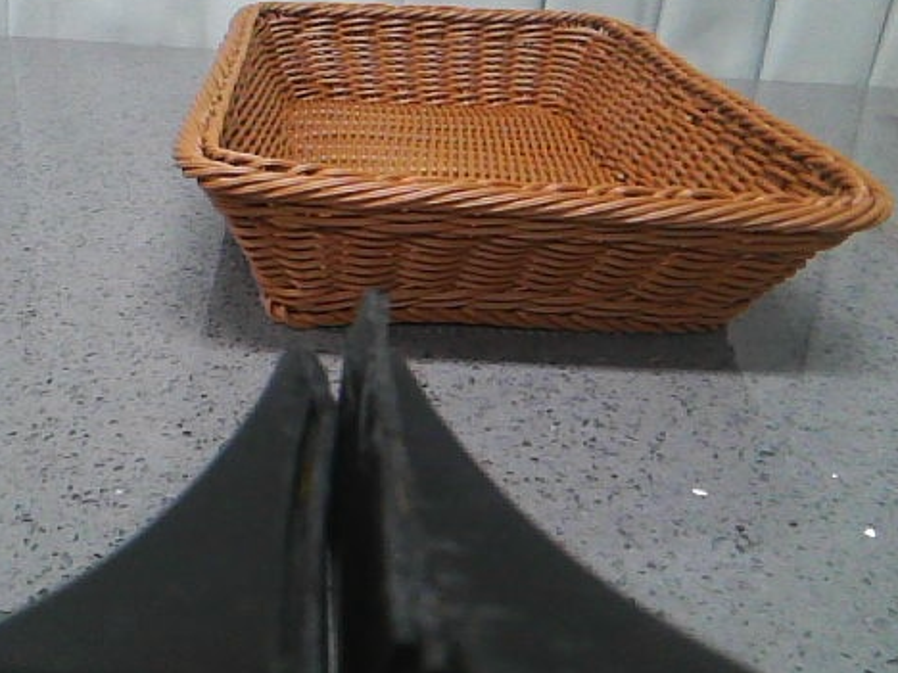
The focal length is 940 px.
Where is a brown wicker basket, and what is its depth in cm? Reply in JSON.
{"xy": [522, 198], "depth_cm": 28.8}
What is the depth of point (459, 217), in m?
0.290
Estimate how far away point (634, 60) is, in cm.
52.6
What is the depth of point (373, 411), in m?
0.095
